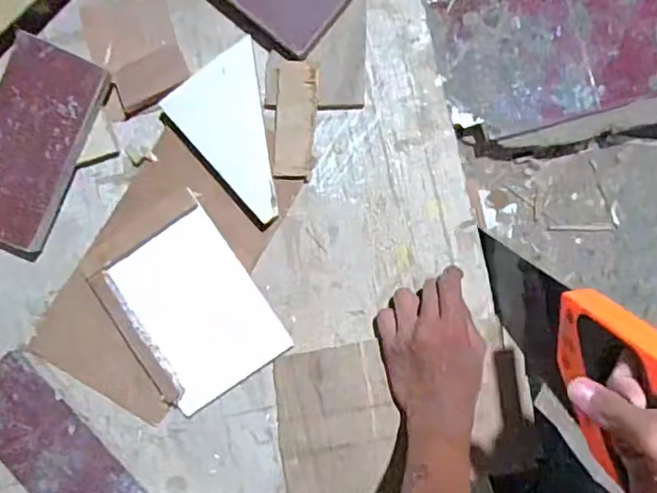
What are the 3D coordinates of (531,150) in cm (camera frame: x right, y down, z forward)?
(43.3, -20.4, 123.7)

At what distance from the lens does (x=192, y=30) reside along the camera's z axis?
58.8cm

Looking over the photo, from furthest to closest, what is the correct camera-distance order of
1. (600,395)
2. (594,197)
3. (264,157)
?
(594,197), (264,157), (600,395)

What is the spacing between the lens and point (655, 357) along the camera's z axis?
0.339m

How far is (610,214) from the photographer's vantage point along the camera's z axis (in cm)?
123.7

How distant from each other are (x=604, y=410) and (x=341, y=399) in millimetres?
276

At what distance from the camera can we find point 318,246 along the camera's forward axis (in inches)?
22.78

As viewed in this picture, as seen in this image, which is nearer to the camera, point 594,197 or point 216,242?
point 216,242

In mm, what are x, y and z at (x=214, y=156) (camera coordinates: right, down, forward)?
(-111, -88, 564)

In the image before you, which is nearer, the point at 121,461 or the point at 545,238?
the point at 121,461

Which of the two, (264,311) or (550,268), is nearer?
(264,311)

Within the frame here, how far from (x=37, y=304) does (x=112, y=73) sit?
0.807 ft

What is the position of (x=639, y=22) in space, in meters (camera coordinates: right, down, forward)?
(0.602, -0.433, 1.125)

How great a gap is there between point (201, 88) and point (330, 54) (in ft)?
0.422

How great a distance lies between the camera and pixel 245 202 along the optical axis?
561mm

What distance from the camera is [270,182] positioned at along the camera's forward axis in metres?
0.567

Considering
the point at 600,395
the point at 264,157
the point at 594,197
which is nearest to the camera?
the point at 600,395

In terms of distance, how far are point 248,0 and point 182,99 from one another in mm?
114

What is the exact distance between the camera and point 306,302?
57.8 centimetres

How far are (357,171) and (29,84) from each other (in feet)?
1.073

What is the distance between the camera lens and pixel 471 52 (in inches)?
45.21

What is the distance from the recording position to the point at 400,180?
577 mm

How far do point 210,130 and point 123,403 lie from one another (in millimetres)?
289
